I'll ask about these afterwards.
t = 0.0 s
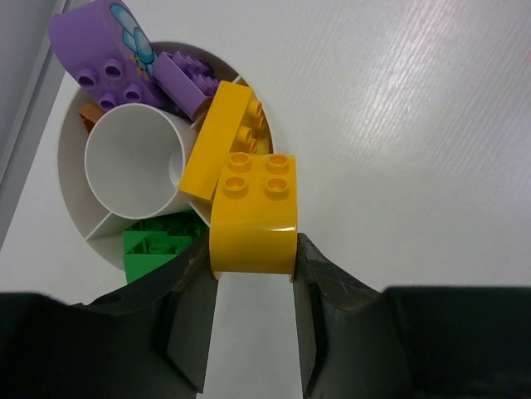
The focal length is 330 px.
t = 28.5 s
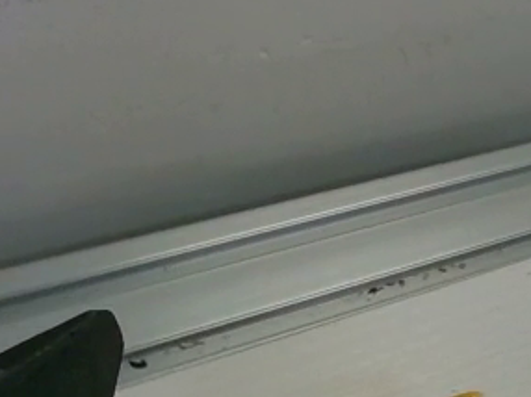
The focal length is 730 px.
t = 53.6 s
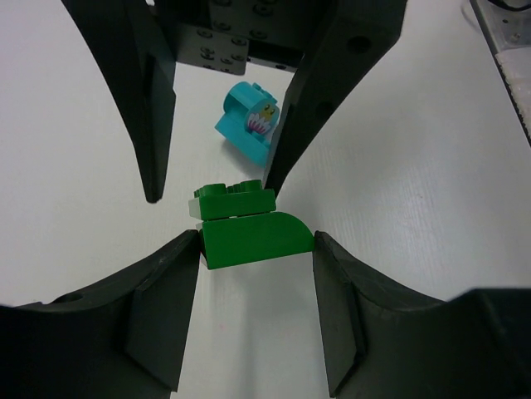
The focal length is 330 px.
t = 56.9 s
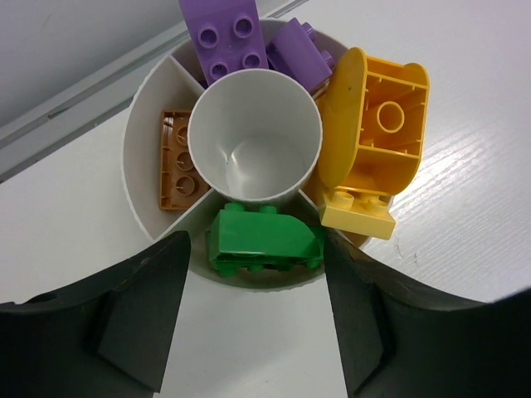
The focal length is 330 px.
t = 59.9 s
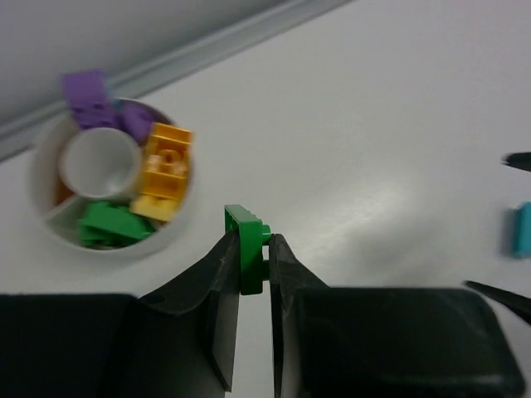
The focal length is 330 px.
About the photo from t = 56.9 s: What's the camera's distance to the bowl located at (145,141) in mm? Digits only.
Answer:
189
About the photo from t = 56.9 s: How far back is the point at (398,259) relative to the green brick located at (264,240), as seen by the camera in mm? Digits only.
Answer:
111
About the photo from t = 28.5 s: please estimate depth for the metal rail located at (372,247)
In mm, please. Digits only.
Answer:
254
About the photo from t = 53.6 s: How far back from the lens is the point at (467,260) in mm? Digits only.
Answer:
298
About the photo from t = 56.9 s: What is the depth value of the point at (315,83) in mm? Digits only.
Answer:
152
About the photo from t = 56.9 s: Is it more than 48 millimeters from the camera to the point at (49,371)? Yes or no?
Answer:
yes
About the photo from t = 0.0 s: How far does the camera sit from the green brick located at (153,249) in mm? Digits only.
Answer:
209
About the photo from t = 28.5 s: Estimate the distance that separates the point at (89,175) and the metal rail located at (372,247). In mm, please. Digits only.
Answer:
97
